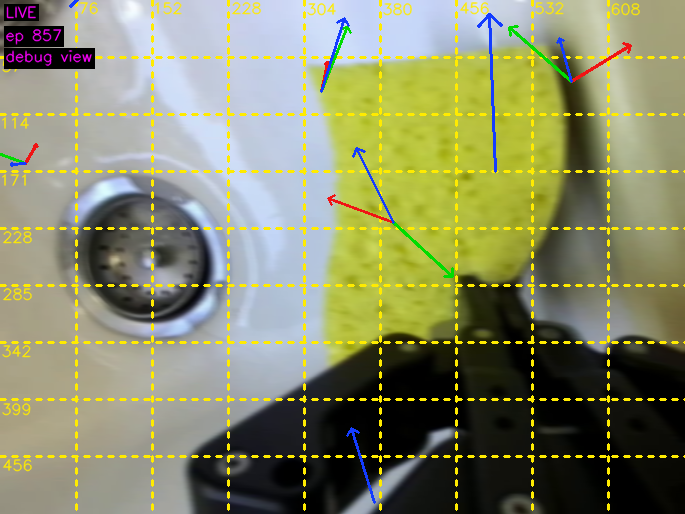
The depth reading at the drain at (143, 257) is 36.3 centimetres.
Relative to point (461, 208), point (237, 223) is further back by 17.3 centimetres.
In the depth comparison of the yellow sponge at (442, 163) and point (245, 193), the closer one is the yellow sponge at (442, 163).
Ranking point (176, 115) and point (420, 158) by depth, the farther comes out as point (176, 115).
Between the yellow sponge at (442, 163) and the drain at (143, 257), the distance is 25.5 centimetres.
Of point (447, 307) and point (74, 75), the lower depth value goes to point (447, 307).
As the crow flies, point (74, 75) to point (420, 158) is 25.6 centimetres.
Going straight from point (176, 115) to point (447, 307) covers 22.8 centimetres.
